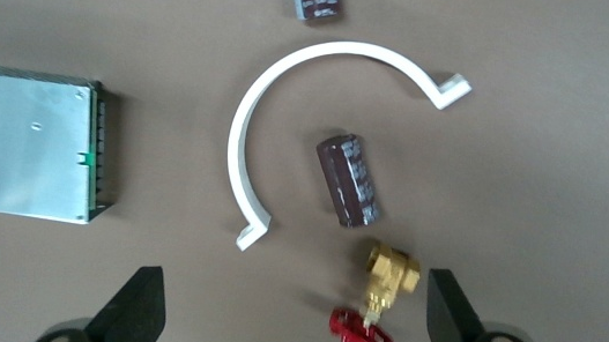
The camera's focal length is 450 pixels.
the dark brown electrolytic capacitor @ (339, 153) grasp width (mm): 29
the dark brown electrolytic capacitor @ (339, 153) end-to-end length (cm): 6.6
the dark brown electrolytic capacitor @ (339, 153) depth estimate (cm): 30.7
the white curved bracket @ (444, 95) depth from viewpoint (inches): 11.7
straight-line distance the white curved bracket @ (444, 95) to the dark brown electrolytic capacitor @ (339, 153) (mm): 80
